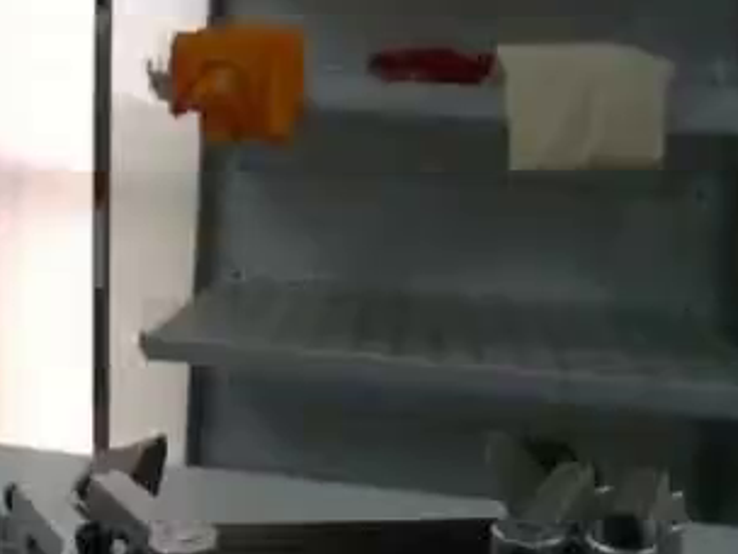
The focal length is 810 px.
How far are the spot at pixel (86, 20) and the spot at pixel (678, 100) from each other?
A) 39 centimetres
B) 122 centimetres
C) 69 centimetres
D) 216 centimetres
B)
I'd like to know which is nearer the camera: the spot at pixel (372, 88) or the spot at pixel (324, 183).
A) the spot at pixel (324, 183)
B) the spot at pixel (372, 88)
B)
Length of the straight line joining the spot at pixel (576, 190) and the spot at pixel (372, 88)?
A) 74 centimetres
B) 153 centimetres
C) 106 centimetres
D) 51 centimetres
D)
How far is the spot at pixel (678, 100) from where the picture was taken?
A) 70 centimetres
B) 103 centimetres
B)
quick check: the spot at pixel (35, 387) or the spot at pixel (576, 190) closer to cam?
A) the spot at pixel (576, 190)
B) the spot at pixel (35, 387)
A)
